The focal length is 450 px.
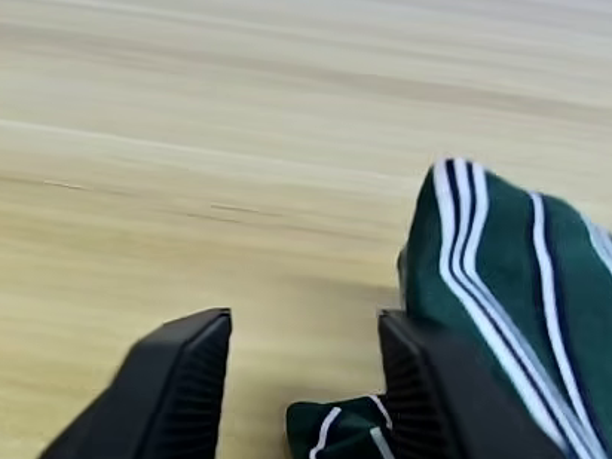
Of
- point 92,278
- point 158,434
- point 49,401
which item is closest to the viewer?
point 158,434

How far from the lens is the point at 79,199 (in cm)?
18.0

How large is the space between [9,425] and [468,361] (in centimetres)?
11.1

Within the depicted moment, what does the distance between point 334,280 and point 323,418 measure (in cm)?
6.1

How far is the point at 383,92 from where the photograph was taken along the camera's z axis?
1.011ft

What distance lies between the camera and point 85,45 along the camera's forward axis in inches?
11.67

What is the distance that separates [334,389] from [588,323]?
69mm

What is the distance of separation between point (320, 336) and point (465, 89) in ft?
0.81

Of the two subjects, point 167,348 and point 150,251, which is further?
point 150,251

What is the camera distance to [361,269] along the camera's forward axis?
17.5 cm

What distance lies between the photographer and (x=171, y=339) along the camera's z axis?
7.4cm

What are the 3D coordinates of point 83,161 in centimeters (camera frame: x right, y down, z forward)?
(-9.9, -3.0, 20.1)

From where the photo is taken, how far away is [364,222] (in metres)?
0.20

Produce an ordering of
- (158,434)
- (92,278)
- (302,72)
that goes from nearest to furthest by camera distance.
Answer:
(158,434) < (92,278) < (302,72)

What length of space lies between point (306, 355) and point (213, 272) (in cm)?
4.7

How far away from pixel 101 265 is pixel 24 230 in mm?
34

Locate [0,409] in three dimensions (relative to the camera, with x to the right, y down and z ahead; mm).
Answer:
(-79, 46, 110)

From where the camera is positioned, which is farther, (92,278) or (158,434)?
(92,278)

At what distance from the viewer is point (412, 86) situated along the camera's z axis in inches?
12.65

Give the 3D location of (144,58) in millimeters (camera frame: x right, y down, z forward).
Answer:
(-102, -107, 293)

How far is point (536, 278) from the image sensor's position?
0.12 metres

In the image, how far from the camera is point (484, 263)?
11.4 centimetres

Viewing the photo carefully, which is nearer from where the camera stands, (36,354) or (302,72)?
(36,354)
